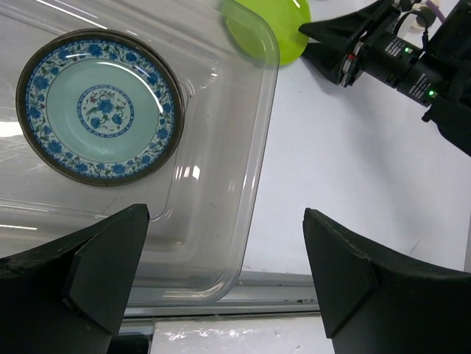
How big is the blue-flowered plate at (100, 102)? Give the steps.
Real size ≈ 15.3 cm
Edge pixels: (99, 29), (99, 185)
Apparent size = 185 - 29 = 156 px
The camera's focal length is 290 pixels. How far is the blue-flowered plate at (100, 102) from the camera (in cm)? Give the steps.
Depth = focal length * real size / apparent size = 290 * 15.3 / 156 = 28.4 cm
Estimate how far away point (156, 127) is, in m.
0.317
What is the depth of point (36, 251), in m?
0.085
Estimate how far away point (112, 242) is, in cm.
10.9
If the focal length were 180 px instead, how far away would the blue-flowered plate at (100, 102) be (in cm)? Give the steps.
Depth = focal length * real size / apparent size = 180 * 15.3 / 156 = 17.7 cm
